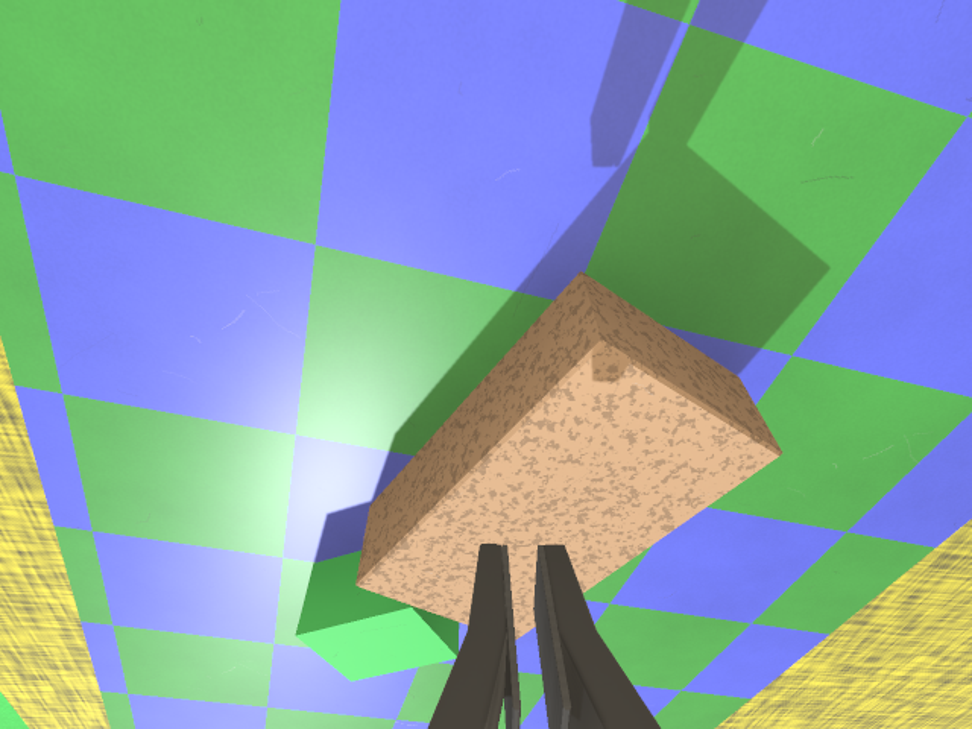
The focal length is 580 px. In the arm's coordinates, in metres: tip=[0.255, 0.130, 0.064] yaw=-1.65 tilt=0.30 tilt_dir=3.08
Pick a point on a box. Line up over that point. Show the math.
Box: pixel (565, 457)
Where the gripper would land: (513, 470)
Error right in the picture ~ 0.011 m
Error up in the picture ~ 0.004 m
Picture right, in the arm's axes = (cos(yaw), sin(yaw)) = (cos(-1.65), sin(-1.65)) = (-0.079, -0.997)
Picture up, in the arm's axes = (-sin(yaw), cos(yaw)) = (0.997, -0.079)
Move = error right * picture right + error up * picture up = 0.011 * (-0.079, -0.997) + 0.004 * (0.997, -0.079) = (0.003, -0.011) m
Target = tip + move = (0.255, 0.130) + (0.003, -0.011) = (0.258, 0.119) m
Distance to move = sqrt(0.003**2 + (-0.011)**2) = 0.011 m
Lined up already (within 0.02 m)? 0.011 < 0.02, so yes
